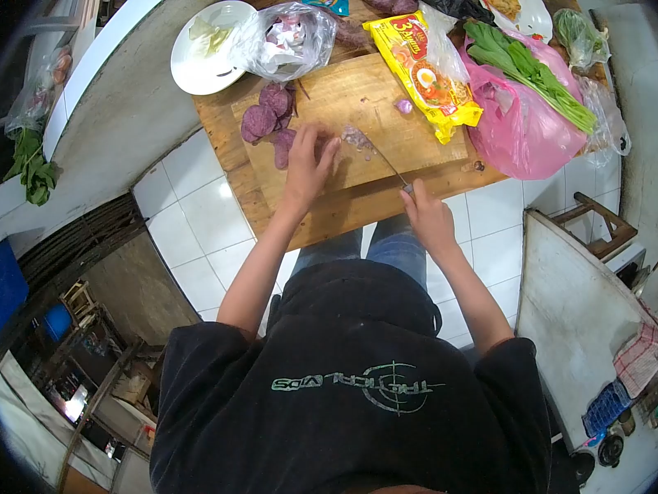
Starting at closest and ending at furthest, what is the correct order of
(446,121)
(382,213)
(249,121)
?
(446,121), (249,121), (382,213)

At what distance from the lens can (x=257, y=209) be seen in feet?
1.73

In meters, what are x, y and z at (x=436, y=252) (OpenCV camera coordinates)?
(0.183, 0.009, 0.404)

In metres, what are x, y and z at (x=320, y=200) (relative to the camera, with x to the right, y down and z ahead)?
(-0.018, -0.094, 0.506)

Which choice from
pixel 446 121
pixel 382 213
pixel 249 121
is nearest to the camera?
pixel 446 121

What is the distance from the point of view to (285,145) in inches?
16.50

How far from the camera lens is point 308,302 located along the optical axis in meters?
0.42

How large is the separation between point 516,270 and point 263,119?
174.6 centimetres

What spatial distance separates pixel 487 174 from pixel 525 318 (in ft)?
5.02

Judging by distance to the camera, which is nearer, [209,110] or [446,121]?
[446,121]

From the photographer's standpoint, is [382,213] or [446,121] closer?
[446,121]

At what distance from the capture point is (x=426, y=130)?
38.9 cm

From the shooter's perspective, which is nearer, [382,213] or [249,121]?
[249,121]

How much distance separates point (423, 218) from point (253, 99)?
368mm

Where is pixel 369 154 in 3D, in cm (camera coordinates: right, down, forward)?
(7.1, -16.3, 42.2)

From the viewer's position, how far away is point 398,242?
0.60 metres

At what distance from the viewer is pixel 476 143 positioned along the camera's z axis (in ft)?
1.31

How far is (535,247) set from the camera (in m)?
1.11

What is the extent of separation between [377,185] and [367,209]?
0.179 ft

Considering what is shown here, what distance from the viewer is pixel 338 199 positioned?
19.74 inches

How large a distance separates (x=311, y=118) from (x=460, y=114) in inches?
9.87

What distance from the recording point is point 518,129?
25.2 centimetres

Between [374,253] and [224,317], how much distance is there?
1.307ft
